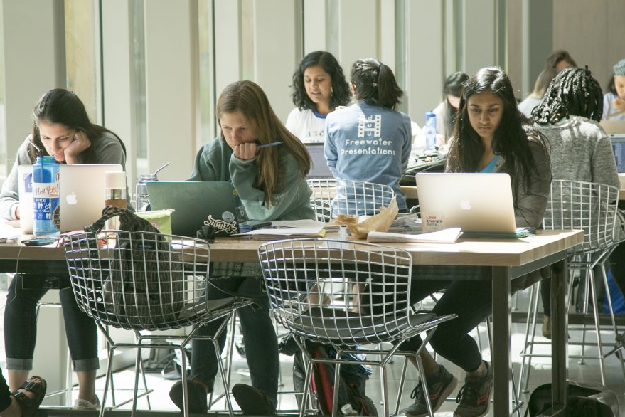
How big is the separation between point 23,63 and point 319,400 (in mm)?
2407

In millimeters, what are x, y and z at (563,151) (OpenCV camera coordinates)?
(1190, -268, 9785)

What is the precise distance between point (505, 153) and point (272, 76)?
18.1 feet

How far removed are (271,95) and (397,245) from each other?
7.02 metres

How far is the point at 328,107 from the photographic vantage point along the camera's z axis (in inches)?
512

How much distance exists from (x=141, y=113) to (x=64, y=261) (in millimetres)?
5043

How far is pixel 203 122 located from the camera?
1294 cm

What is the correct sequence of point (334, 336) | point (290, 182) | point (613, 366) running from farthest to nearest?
1. point (613, 366)
2. point (290, 182)
3. point (334, 336)

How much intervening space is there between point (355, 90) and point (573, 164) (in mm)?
2122

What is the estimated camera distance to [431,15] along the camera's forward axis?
19.0 metres

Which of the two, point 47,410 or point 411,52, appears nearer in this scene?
point 47,410

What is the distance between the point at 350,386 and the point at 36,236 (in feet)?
4.11

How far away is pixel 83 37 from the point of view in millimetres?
10588

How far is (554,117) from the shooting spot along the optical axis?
32.5 feet

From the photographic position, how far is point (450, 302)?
23.4 feet

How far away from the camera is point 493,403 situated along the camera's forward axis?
6110 millimetres

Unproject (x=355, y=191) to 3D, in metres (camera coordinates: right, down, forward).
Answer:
(0.22, -0.09, 10.51)

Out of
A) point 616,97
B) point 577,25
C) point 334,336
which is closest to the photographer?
point 334,336

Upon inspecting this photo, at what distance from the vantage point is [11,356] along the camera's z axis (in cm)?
772

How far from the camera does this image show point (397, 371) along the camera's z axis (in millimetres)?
10529

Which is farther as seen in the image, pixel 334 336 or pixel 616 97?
pixel 616 97

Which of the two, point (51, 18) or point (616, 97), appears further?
point (616, 97)

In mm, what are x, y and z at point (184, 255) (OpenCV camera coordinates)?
(-398, 145, 6446)
